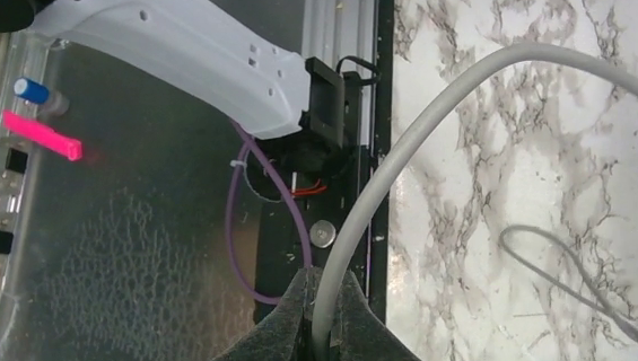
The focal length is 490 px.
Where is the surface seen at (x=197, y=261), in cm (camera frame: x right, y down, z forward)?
(-14.2, 9.5, 57.9)

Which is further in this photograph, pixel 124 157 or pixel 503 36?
pixel 124 157

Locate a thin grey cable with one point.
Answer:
[454,89]

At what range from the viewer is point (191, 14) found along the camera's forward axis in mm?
320

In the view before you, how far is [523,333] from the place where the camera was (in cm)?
43.4

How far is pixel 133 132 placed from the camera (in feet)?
2.198

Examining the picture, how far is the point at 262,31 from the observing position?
2.111 ft

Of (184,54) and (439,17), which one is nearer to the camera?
(184,54)

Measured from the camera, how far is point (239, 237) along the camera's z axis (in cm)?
56.6

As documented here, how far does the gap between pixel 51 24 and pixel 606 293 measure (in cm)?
46.6

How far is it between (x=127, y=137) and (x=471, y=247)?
0.467 metres

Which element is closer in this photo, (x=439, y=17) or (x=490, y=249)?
(x=490, y=249)

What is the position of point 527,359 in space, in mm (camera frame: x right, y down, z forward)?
(192, 164, 427)

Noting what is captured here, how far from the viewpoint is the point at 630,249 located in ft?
1.387

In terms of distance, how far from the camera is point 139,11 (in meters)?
0.290

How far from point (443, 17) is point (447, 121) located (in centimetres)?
12.6

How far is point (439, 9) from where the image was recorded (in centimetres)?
56.3

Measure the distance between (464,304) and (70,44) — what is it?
670 mm
